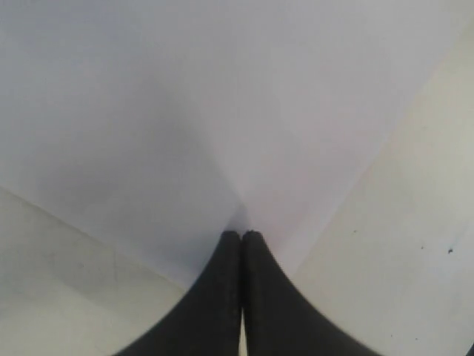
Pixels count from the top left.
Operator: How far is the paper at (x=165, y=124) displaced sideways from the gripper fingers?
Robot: 0.022 m left, approximately.
